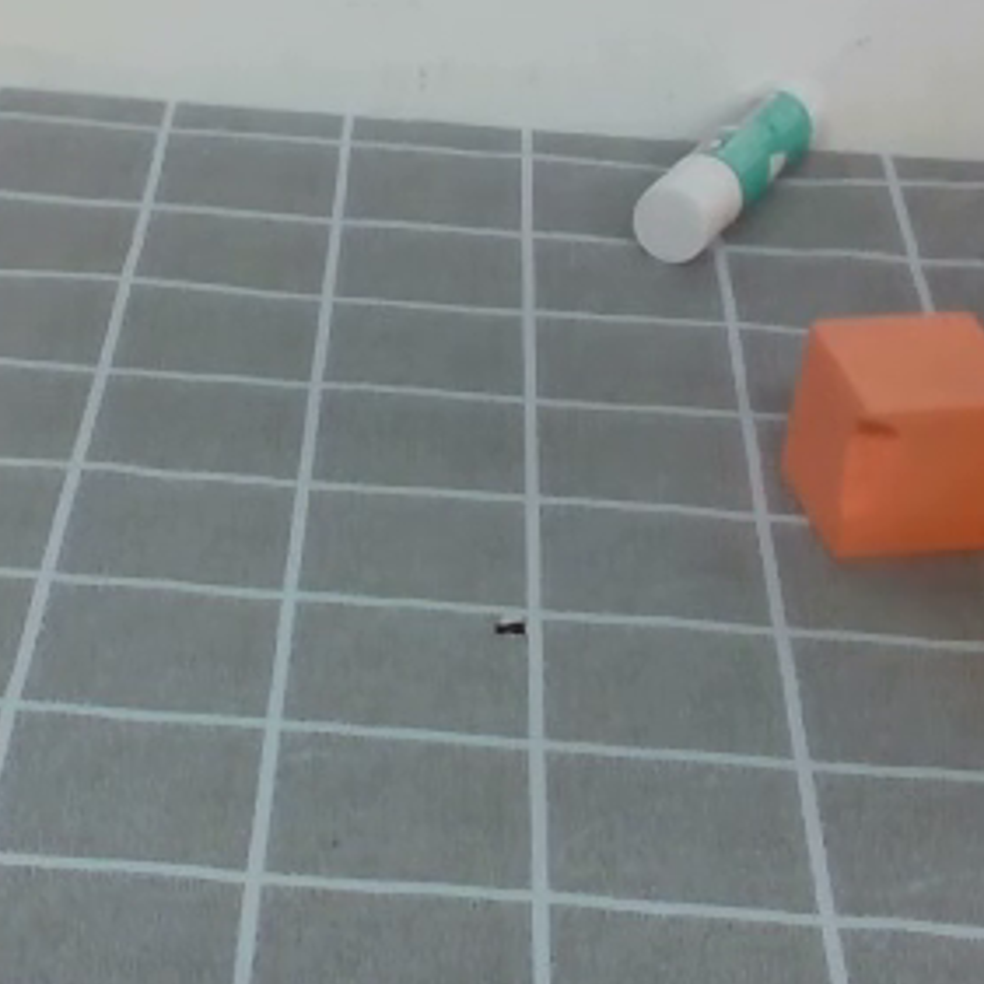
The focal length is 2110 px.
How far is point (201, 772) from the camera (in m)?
0.389
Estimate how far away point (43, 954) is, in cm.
35.4
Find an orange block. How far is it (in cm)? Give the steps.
Position in the image: (908, 428)
Opposite edges: (910, 316), (910, 555)
Apparent size = 555 - 316 = 239 px
True size ~ 5.0 cm
Distance = focal length * true size / apparent size = 2110 * 5.0 / 239 = 44.1 cm
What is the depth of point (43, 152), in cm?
57.6
